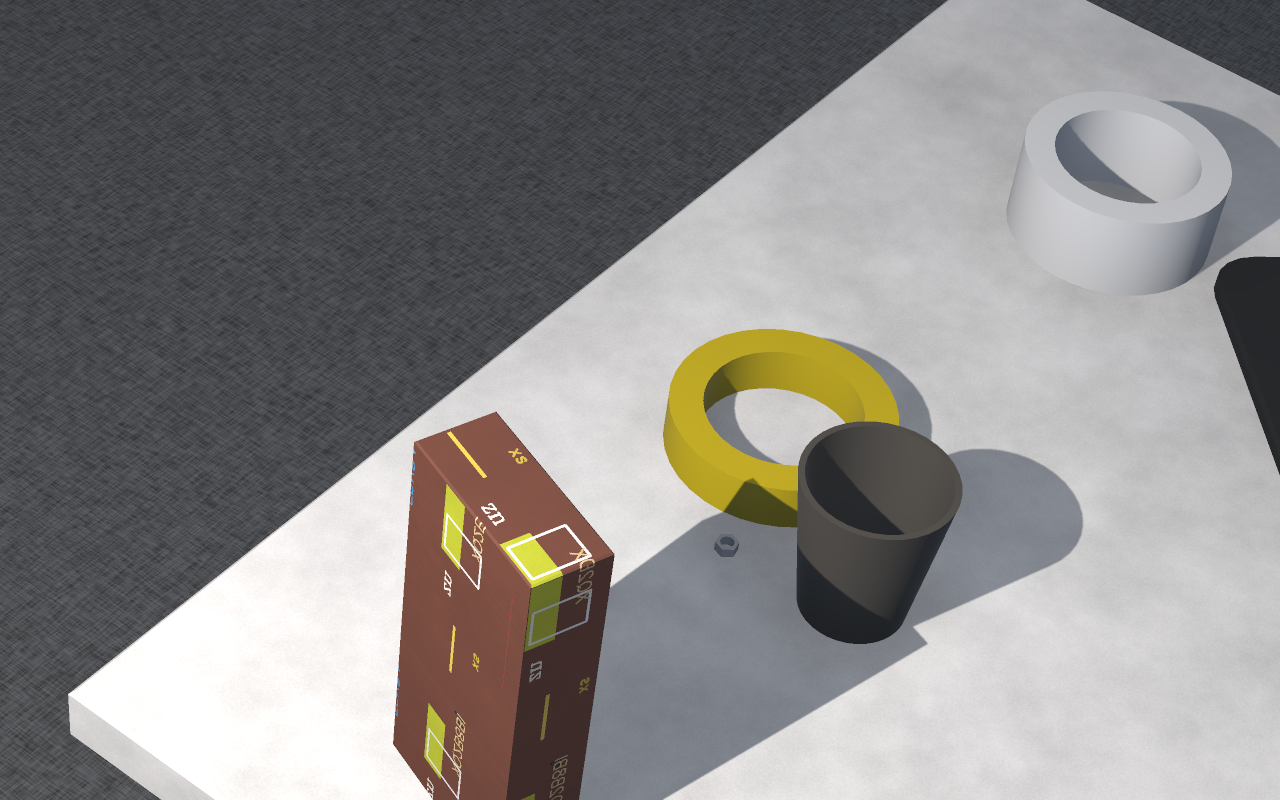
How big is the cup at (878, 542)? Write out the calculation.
Real span ≈ 9.6 cm
Endpoints: (877, 641), (881, 422)
Span in pixels = √((881 − 877)² + (641 − 422)²) = 219 px
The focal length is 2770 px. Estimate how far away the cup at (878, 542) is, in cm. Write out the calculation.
Depth = focal length × real span ÷ span in pixels = 2770 × 9.6 ÷ 219 = 121.4 cm
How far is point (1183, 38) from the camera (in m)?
3.058
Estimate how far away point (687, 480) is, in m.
1.279
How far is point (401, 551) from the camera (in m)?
1.233
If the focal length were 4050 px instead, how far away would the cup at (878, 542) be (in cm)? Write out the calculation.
Depth = focal length × real span ÷ span in pixels = 4050 × 9.6 ÷ 219 = 177.5 cm
